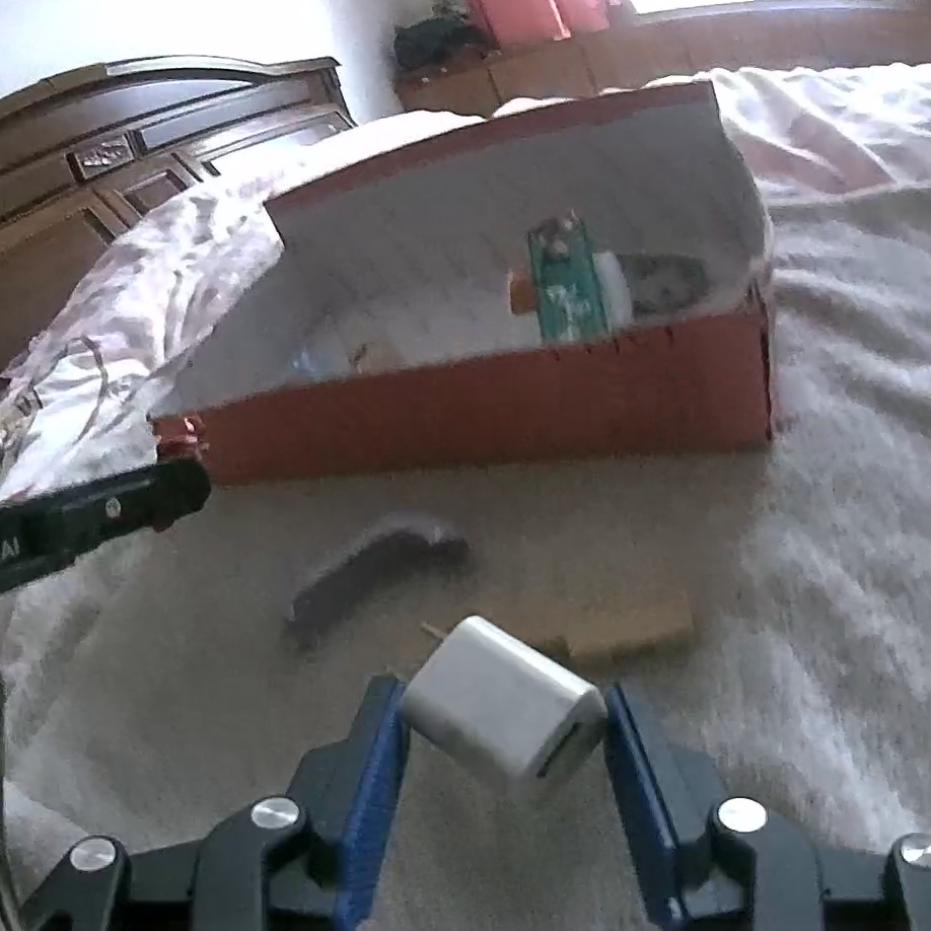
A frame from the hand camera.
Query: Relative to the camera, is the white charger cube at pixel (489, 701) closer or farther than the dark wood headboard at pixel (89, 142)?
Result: closer
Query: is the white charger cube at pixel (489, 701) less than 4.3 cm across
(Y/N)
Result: Y
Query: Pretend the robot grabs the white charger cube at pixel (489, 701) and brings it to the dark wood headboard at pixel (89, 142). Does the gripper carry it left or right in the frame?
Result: left
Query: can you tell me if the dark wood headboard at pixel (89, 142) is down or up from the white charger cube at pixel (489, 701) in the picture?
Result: up
